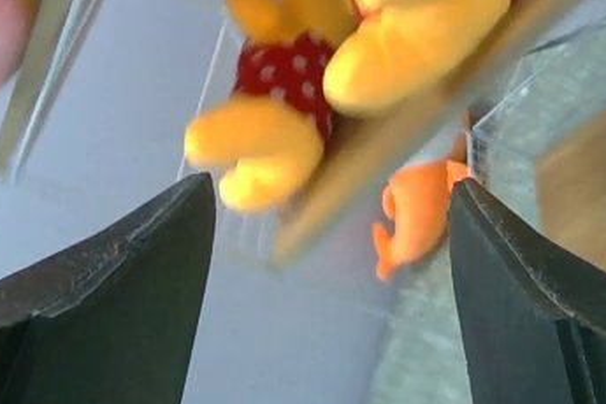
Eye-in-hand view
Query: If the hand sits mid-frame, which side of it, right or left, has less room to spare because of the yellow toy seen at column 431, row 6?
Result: Right
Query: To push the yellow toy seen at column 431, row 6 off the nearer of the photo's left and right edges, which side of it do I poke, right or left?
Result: Left
